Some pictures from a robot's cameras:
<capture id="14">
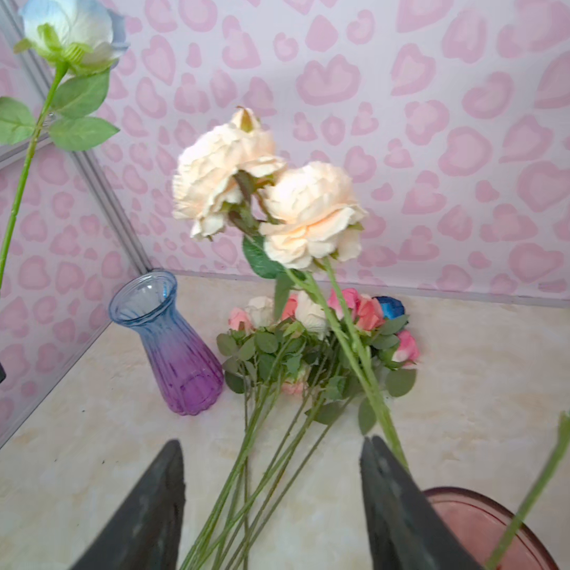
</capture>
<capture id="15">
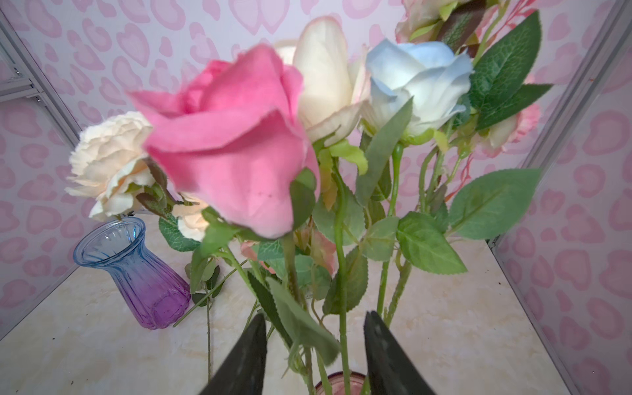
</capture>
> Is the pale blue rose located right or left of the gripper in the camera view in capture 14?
Left.
